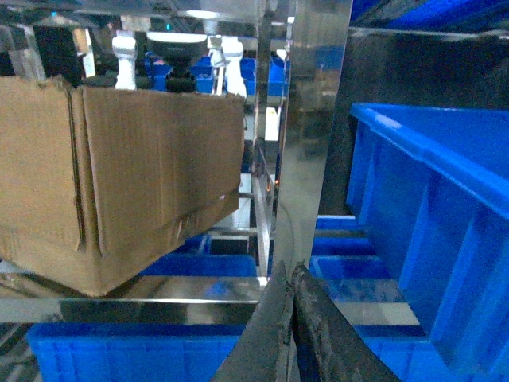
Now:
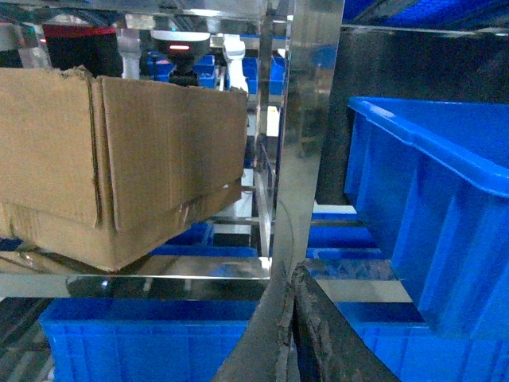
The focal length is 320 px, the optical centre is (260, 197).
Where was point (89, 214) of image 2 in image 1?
[71, 236]
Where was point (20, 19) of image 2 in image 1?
[9, 20]
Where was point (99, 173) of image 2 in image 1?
[81, 193]
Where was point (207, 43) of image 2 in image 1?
[205, 44]
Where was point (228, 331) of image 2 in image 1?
[225, 347]
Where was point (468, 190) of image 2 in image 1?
[488, 214]
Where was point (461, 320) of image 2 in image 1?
[479, 354]
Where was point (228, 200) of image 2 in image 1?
[225, 212]
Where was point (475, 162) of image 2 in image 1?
[497, 185]
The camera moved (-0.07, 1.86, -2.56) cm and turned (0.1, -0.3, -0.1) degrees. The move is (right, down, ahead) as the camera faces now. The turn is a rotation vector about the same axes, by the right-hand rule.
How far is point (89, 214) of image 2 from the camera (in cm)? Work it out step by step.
In image 1: (71, 236)
Lens distortion: small
Without the rotation = (71, 236) rotated by (-0.1, 0.3, 0.1) degrees = (73, 236)
Disparity in y = 236 - 214 = 22 px
Pixels from centre = 236 - 197 = 39 px
Depth = (focal length · move down - pixels from centre · move ahead) / disparity = (320 · 1.86 - 39 · (-2.56)) / 22 = (595.2 - (-99.84)) / 22 = 695.04 / 22 = 31.6 cm
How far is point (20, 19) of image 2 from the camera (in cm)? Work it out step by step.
In image 1: (9, 20)
Lens distortion: small
Without the rotation = (9, 20) rotated by (-0.1, 0.3, 0.1) degrees = (12, 21)
Disparity in x = 12 - 20 = -8 px, too small to triangulate
Estimated depth ≈ 83.4 cm
